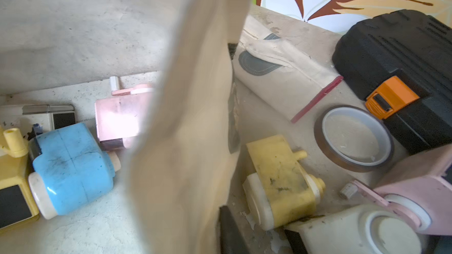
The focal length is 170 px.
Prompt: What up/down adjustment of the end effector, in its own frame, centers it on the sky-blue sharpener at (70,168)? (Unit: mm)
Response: down: 34

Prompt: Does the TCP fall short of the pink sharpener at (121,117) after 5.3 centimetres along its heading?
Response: yes

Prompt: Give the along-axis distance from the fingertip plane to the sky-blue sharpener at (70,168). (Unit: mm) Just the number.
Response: 74

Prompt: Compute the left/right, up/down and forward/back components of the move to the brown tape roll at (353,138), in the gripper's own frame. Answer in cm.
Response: right: 21.3; down: 4.7; forward: 14.9

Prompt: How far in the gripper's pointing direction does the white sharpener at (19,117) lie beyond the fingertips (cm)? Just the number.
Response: 13.0

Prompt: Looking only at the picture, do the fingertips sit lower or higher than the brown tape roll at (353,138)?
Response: lower

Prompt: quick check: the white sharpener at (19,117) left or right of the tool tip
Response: left

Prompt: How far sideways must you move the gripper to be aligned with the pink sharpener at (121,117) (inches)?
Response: left: 4.1

